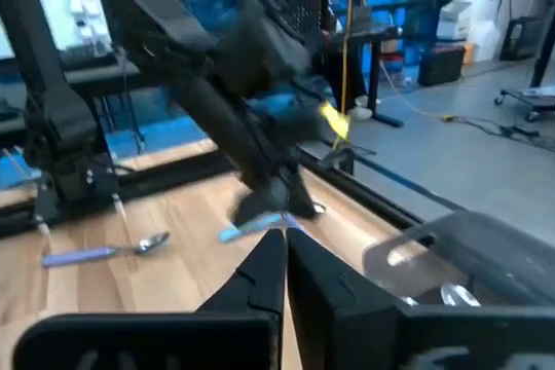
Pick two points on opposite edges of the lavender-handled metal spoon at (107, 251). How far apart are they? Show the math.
Actual size ≈ 15.6 cm
Edges: (42, 265), (166, 240)
Size in the image = √((166 - 42)² + (265 - 240)²) = 126 px
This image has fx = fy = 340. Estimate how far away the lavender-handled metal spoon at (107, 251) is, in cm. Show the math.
Distance from the camera = focal length × actual size / size in the image = 340 × 15.6 / 126 = 42.1 cm
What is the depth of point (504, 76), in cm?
403.3
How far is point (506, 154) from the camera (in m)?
2.364
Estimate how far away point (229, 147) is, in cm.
34.4
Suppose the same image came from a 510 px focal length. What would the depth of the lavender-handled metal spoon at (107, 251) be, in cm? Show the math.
Distance from the camera = focal length × actual size / size in the image = 510 × 15.6 / 126 = 63.1 cm
